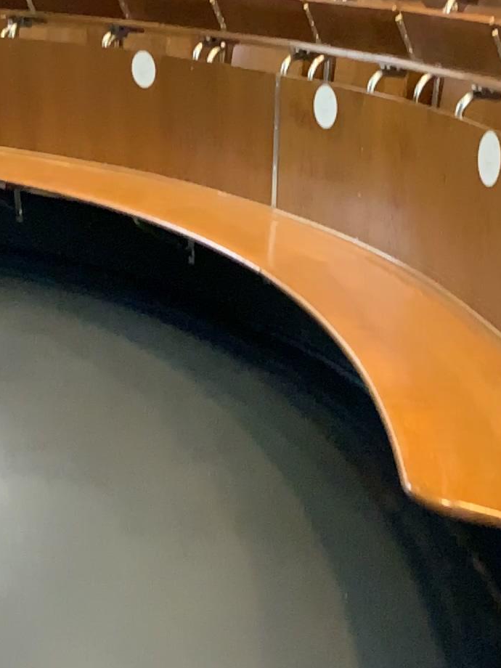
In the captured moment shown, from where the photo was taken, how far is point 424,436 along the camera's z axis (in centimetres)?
249

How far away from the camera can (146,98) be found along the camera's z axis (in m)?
4.89

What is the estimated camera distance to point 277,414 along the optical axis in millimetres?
3852

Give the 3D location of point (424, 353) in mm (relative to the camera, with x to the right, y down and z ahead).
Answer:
(449, 52, 2981)

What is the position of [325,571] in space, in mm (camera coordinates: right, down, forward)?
(189, 596, 2885)

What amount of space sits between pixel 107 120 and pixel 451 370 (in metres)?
2.58

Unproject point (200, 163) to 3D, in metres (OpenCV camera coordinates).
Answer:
(-0.19, -0.67, 4.56)

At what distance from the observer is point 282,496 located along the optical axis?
3280 mm

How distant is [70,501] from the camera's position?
324cm

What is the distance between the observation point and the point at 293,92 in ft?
13.6

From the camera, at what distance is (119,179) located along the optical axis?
4641mm

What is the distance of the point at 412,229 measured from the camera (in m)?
3.51

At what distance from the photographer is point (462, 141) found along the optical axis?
127 inches
